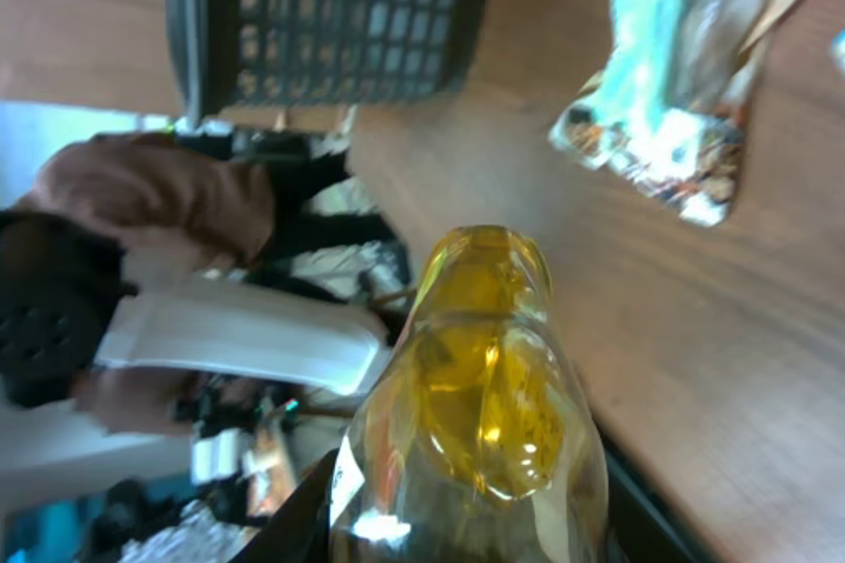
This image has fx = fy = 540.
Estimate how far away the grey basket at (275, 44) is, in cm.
52.0
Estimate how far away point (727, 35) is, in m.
0.31
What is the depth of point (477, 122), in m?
0.60
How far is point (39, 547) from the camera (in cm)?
311.5
